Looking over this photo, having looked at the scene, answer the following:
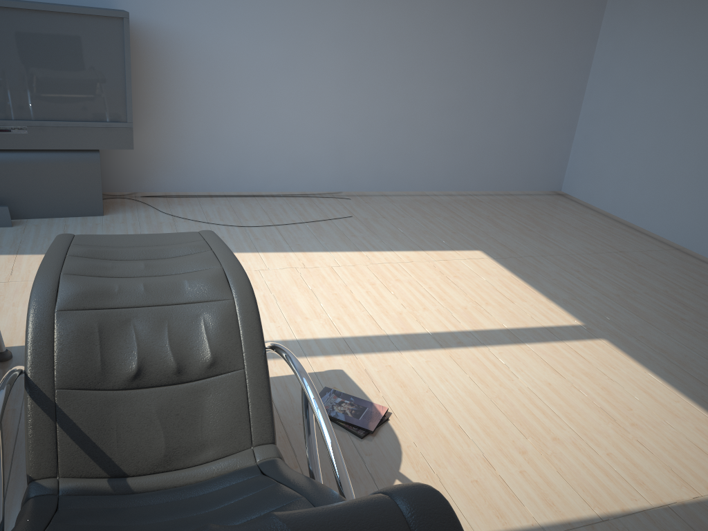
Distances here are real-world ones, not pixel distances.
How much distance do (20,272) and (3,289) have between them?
0.78 ft

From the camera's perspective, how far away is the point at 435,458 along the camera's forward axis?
2.46 metres

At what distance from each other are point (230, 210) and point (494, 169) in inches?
110

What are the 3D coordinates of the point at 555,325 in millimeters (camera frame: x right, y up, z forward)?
(1214, -364, 3693)

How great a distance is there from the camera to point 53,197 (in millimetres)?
4415

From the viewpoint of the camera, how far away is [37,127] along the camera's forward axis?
13.9 ft

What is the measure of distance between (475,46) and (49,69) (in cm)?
358

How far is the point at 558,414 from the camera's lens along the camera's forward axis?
2842 millimetres

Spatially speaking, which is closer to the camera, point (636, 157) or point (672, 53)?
point (672, 53)

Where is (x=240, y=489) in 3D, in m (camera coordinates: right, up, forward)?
(-0.29, -0.57, 1.56)

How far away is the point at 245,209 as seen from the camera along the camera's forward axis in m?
5.10

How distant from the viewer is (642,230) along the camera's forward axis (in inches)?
224

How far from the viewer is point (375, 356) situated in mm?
3150

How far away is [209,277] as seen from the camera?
2161mm

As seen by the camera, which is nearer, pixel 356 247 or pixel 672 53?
pixel 356 247

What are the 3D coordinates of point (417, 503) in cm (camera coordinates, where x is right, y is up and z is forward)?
(10, -36, 92)

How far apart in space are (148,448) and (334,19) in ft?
13.8

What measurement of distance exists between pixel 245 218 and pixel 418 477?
303 centimetres

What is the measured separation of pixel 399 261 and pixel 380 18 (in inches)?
88.2

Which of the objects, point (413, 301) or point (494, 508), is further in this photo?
point (413, 301)

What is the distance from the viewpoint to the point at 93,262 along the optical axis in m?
2.18

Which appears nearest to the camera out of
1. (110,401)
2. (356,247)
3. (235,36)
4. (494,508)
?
(110,401)

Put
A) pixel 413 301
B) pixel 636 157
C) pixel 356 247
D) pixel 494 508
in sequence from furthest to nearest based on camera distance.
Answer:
1. pixel 636 157
2. pixel 356 247
3. pixel 413 301
4. pixel 494 508
